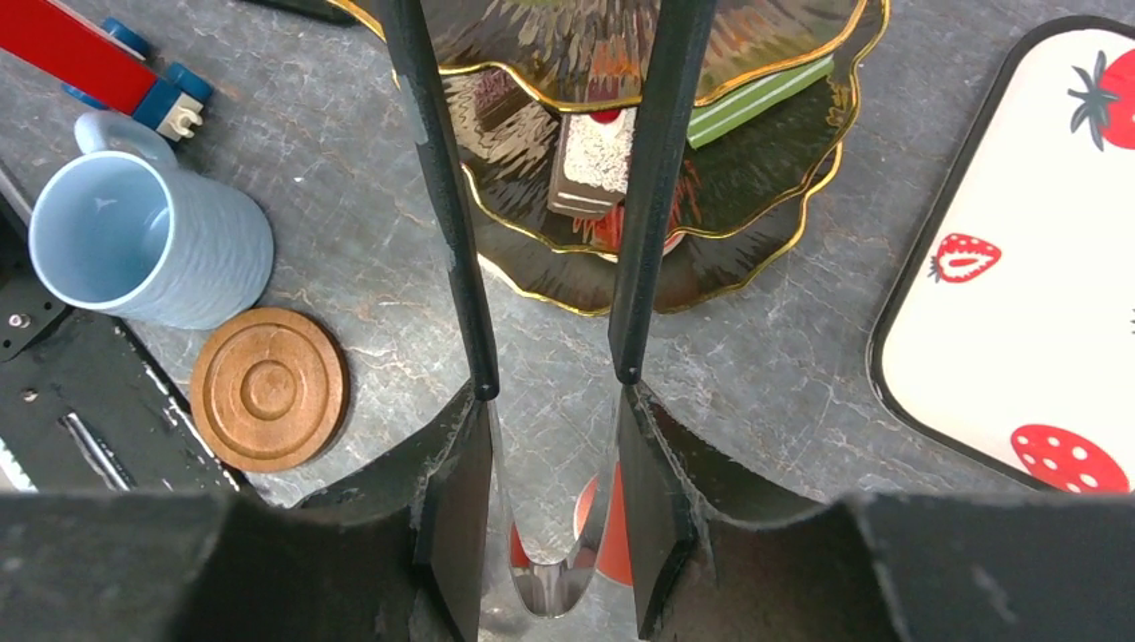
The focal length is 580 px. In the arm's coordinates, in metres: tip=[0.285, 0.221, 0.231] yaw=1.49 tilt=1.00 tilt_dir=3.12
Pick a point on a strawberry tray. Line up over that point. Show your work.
Strawberry tray: at (1017, 241)
Spot straight below the gripper: (595, 388)
Offset right in the picture ≈ 0.254 m
Offset up in the picture ≈ 0.088 m
Picture right, in the arm's axes = (cos(yaw), sin(yaw)) = (cos(1.49), sin(1.49)) = (0.081, 0.997)
Picture up, in the arm's axes = (-sin(yaw), cos(yaw)) = (-0.997, 0.081)
Move = offset right · picture right + offset up · picture up = 0.254 · (0.081, 0.997) + 0.088 · (-0.997, 0.081) = (-0.067, 0.260) m
Goal = tip + move = (0.285, 0.221) + (-0.067, 0.260) = (0.218, 0.481) m
Length of the move = √((-0.067)² + 0.260²) = 0.268 m
Already lined up (within 0.02 m)? 0.268 ≥ 0.02, so no
